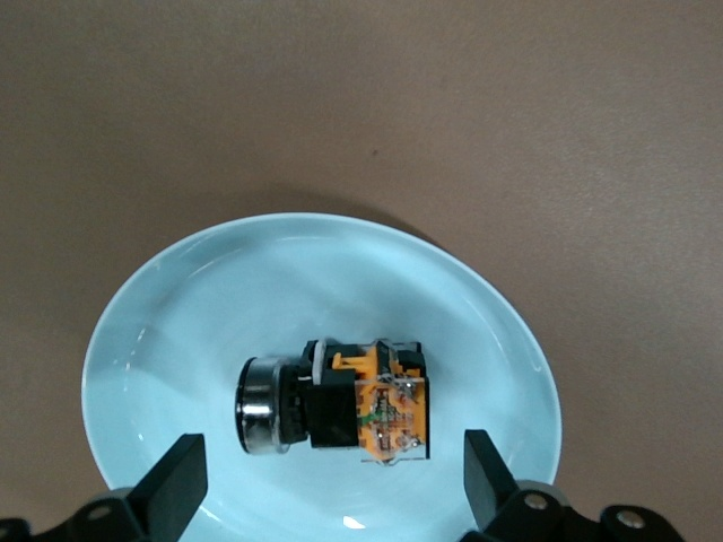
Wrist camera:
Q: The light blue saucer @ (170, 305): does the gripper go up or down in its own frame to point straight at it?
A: Up
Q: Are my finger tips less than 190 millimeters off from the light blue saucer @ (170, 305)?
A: Yes
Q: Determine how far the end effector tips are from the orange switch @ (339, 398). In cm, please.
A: Roughly 2.6 centimeters
